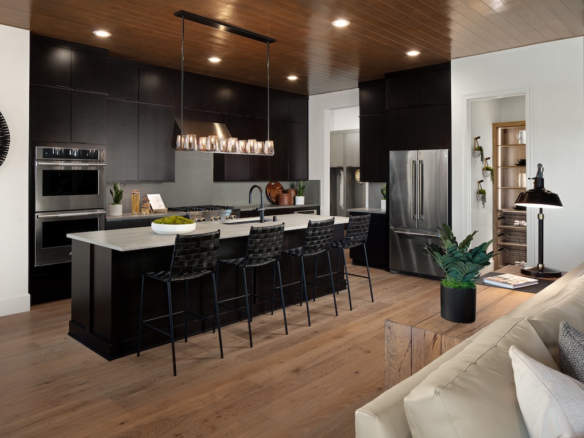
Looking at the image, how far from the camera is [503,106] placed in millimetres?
6799

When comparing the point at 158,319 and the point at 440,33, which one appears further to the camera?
the point at 440,33

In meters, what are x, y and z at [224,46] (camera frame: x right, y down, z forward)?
(-0.75, -1.94, 5.17)

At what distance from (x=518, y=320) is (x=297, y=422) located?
1.53 meters

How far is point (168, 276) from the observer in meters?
3.41

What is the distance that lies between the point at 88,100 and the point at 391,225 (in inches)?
164

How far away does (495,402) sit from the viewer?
111 centimetres

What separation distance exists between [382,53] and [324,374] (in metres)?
3.87

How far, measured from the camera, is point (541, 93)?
16.6 ft

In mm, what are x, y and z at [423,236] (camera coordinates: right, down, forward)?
(1774, 240, 6163)

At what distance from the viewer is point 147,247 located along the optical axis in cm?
346

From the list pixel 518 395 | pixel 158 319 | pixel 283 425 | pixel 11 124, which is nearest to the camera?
pixel 518 395

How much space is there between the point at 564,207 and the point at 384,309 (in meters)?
2.29

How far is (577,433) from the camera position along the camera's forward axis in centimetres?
101

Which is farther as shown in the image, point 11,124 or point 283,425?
point 11,124

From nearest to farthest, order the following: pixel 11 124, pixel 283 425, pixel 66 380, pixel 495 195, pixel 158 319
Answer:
pixel 283 425, pixel 66 380, pixel 158 319, pixel 11 124, pixel 495 195

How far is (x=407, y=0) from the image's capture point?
12.6ft

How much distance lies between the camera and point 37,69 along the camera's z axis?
190 inches

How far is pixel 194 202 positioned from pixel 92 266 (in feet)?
10.8

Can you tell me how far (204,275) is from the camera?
12.7ft

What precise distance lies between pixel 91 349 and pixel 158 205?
9.50 ft

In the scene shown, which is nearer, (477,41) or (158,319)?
(158,319)

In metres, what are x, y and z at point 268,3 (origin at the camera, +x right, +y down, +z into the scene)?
(-0.20, -1.82, 3.89)
